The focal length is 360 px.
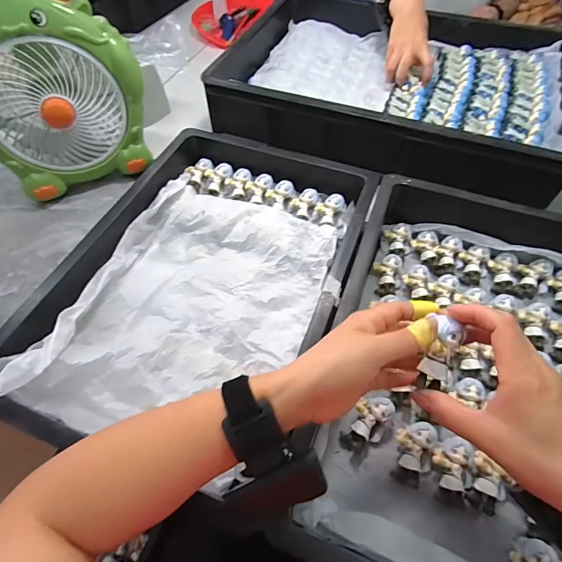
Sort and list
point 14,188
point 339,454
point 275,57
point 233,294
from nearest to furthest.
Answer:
point 339,454
point 233,294
point 14,188
point 275,57

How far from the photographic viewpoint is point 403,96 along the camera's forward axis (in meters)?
0.614

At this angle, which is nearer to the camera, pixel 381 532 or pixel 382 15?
pixel 381 532

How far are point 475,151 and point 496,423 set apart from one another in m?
0.416

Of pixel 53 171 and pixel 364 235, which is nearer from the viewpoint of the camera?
pixel 364 235

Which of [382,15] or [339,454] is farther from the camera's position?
[382,15]

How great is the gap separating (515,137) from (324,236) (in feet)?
1.204

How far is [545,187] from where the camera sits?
51.6 cm

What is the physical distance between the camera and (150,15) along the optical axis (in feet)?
3.052

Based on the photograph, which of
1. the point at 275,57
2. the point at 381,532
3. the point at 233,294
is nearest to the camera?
the point at 381,532

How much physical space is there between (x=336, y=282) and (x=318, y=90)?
1.454 ft

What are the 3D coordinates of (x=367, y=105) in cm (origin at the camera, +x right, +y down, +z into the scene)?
(15.3, -31.4, 64.0)

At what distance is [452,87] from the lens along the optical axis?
629mm

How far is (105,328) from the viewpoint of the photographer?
0.427m

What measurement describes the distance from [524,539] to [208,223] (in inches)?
18.43

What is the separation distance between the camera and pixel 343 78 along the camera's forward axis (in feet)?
2.233

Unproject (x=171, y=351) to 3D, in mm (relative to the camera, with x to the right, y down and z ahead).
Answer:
(-122, 78, 400)

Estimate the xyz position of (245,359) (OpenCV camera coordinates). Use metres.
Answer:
(-0.040, 0.087, 0.403)

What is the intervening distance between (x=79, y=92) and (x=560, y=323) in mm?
701

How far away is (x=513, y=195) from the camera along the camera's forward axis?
543 millimetres

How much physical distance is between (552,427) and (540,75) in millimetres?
672

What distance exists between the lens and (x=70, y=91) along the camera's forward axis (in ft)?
1.627

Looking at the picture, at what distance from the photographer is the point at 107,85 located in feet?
1.660
